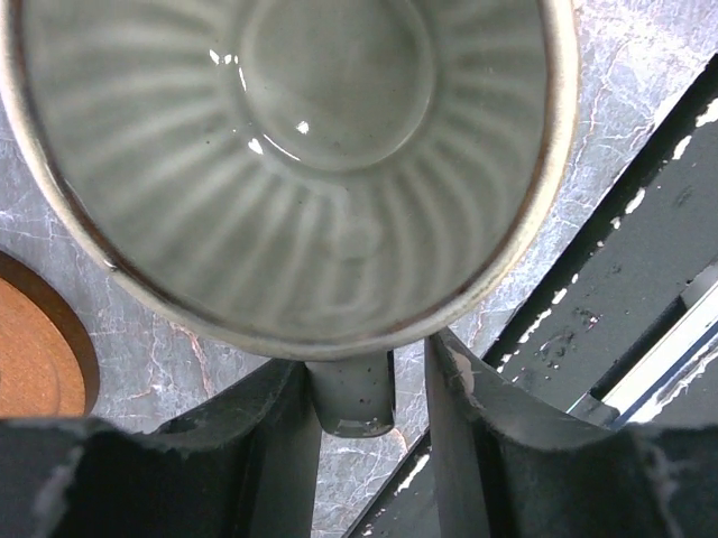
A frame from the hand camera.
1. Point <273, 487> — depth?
7.5 cm
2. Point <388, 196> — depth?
12.9 cm
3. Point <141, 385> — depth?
20.4 cm
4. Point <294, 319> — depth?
9.8 cm
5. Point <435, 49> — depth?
12.7 cm
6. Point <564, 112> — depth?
7.0 cm
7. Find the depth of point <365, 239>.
11.9 cm
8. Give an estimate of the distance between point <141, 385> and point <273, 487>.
15.1 cm
